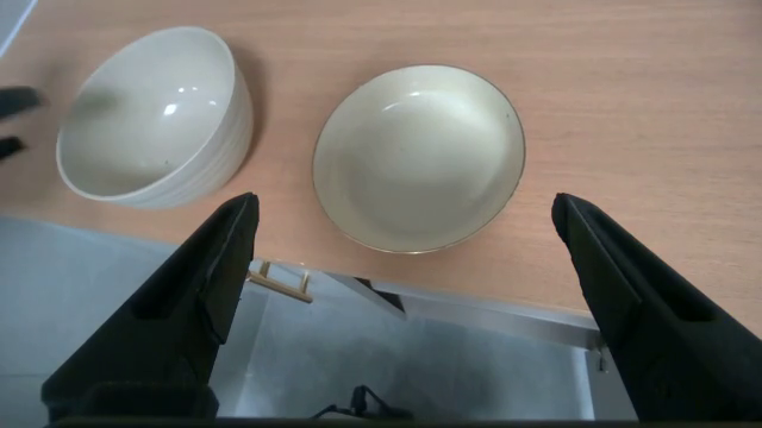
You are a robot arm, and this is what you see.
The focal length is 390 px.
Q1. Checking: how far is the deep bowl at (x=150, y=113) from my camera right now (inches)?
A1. 14.2 in

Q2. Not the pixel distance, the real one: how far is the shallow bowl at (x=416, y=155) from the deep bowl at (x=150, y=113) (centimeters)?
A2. 25.2 cm

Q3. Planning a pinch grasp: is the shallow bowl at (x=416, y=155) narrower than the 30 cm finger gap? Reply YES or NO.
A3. YES

